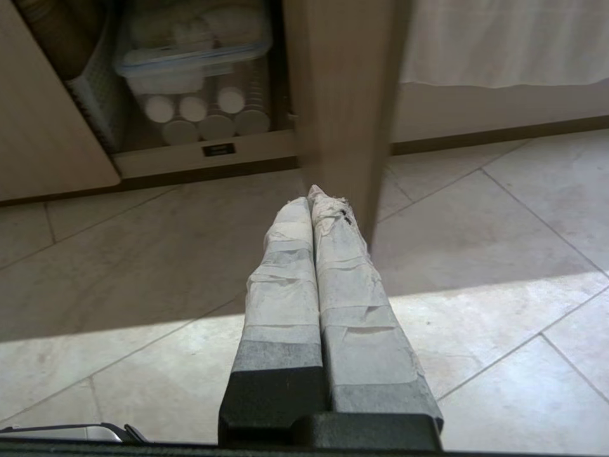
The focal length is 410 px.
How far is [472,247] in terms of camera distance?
0.849m

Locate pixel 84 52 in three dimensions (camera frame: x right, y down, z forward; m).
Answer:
(-0.452, -0.361, 0.800)

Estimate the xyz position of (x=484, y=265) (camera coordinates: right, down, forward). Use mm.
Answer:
(353, 73, 825)

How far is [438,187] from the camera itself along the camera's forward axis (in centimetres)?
94.6

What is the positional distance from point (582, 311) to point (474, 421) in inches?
11.66

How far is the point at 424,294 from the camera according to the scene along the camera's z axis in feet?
2.598

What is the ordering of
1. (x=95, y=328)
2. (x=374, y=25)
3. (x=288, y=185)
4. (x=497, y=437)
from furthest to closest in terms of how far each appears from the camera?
(x=288, y=185) → (x=95, y=328) → (x=497, y=437) → (x=374, y=25)

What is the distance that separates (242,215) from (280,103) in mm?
267

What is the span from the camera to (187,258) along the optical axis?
2.811 feet

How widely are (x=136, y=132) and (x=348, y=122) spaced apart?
0.694 meters

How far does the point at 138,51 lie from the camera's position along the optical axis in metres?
0.772

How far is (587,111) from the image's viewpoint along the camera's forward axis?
37.97 inches

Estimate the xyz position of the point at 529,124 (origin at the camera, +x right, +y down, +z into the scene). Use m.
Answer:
(0.519, -0.242, 0.973)

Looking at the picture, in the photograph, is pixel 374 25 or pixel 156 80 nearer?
pixel 374 25

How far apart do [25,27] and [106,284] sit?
487 mm

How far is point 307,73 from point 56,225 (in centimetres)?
71.5

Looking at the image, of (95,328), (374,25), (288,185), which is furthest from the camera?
(288,185)

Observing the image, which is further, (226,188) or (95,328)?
(226,188)

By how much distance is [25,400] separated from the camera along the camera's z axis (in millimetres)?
695

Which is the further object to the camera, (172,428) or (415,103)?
(415,103)

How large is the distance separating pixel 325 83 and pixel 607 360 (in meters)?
0.664

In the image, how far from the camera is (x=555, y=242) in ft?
2.792

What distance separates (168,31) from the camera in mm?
825
